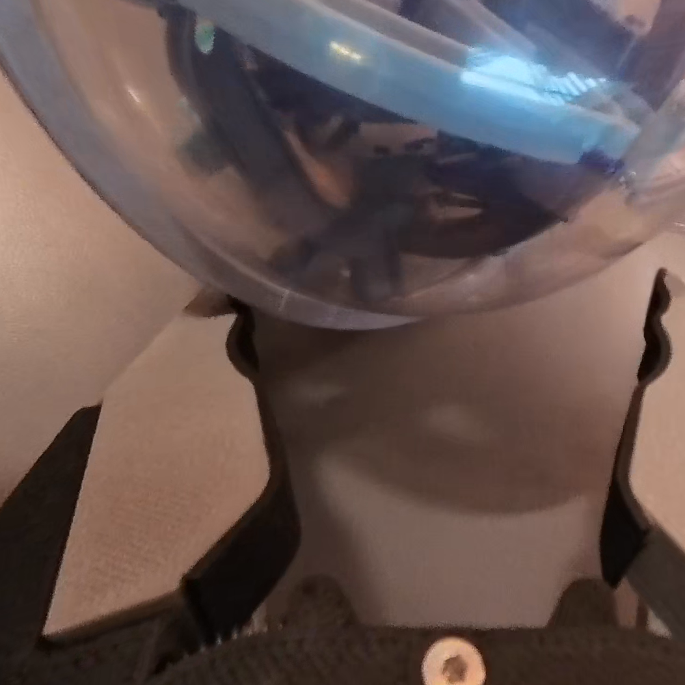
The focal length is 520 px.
Input: Which lies at the greater depth: the point at x=664, y=197 or the point at x=253, y=669? Answer in a sentence.
Output: That would be the point at x=664, y=197.
Input: Give me the depth of the point at x=254, y=204. (Unit: millimeters) Answer in a sentence.
Output: It's about 86 millimeters away.
Input: Tell me how far into the scene the point at x=621, y=503 sits, measured from the camera. (Unit: millimeters) Answer in a sentence.
Output: That's 67 millimeters.
Input: How far away does the point at x=579, y=317 sit from the point where this was shot? (Unit: millimeters) Tell me briefly.
Output: About 196 millimeters from the camera.
Input: How far away does the point at x=451, y=576 sit from the point where this was shot? (Unit: millimeters) Tell me briefly.
Output: Roughly 162 millimeters from the viewpoint.
Input: So how far away from us is the point at x=161, y=108 in this picture? (Unit: millimeters) Answer in a sentence.
Output: The depth is 76 millimeters.
